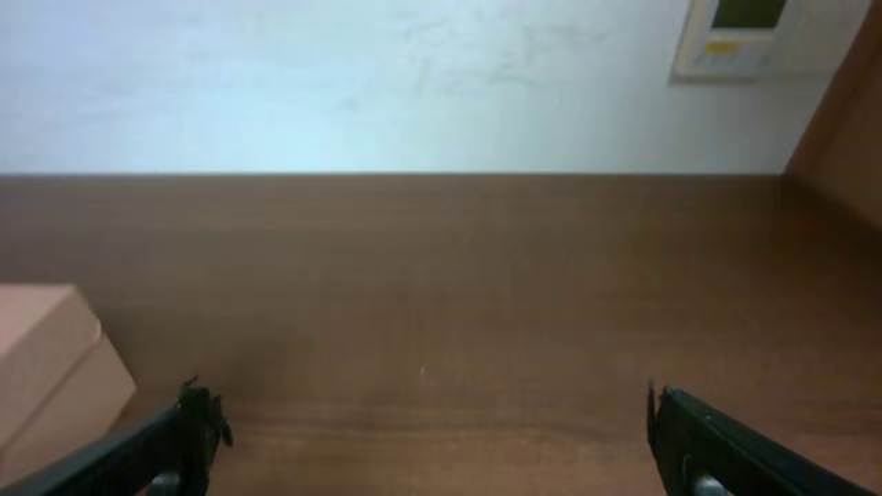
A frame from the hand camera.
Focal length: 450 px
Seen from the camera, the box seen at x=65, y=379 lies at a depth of 26.4 centimetres.
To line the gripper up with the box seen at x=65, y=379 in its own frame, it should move 22.3 centimetres to the left and 11.1 centimetres down.
